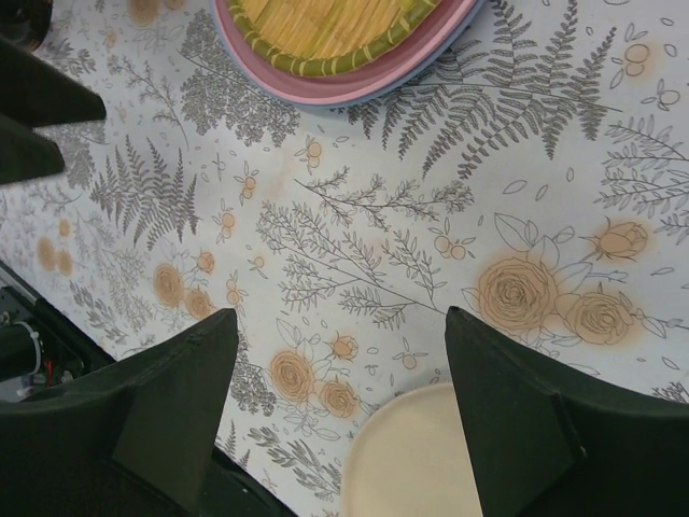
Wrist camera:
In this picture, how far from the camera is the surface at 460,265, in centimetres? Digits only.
23.9

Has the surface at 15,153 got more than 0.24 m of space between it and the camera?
nope

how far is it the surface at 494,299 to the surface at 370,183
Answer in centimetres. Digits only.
10.0

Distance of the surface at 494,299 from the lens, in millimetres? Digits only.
232

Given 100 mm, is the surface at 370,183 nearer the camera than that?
nope

